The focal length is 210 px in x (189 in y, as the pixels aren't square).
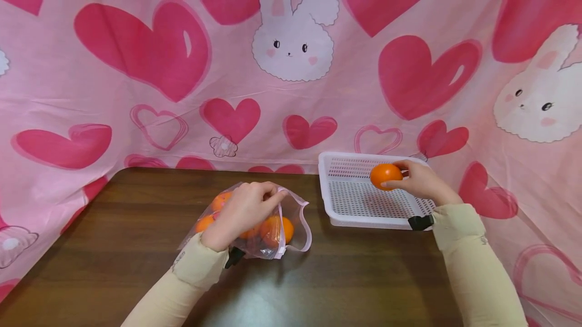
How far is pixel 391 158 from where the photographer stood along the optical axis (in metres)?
0.683

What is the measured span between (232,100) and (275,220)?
1.152ft

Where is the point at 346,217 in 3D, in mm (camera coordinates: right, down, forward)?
(127, 143, 488)

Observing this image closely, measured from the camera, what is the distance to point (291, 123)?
0.572m

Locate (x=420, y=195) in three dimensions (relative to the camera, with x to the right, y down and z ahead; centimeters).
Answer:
(25.9, 7.4, 42.3)

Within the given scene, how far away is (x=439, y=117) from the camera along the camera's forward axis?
59.8 cm

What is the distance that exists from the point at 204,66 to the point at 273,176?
42.2 cm

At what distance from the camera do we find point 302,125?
0.579 m

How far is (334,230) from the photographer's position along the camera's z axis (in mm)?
573

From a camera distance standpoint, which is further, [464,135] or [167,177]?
[167,177]

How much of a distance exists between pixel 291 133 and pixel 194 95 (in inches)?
10.32

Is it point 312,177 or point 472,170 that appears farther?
point 312,177

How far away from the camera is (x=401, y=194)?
67.4cm

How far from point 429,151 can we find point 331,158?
32.2 cm

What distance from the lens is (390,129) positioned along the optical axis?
61.2cm

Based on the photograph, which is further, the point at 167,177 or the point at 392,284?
the point at 167,177

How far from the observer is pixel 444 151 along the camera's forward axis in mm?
651

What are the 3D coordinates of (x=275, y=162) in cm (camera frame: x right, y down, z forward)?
(-5.2, -0.1, 67.7)

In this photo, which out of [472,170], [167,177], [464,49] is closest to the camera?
[464,49]

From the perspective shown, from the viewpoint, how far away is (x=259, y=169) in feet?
2.297

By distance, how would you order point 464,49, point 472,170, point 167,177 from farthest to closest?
point 167,177 > point 472,170 > point 464,49

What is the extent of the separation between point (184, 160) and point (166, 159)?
5.4cm

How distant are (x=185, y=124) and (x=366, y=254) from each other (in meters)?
0.599
